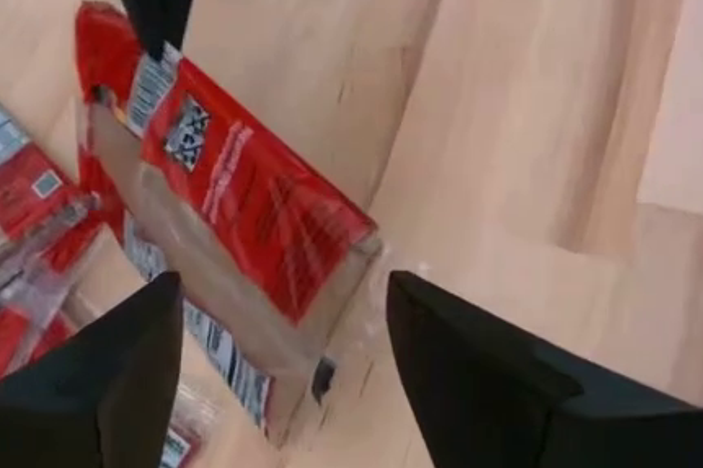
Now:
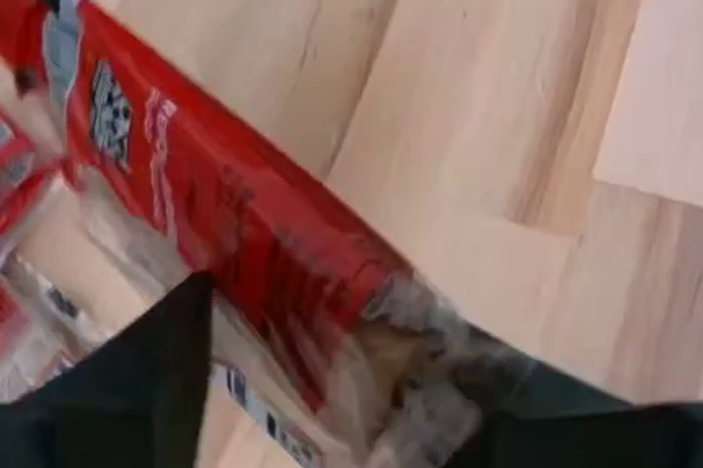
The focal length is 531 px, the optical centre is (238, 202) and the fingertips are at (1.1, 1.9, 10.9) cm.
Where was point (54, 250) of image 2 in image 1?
[108, 287]
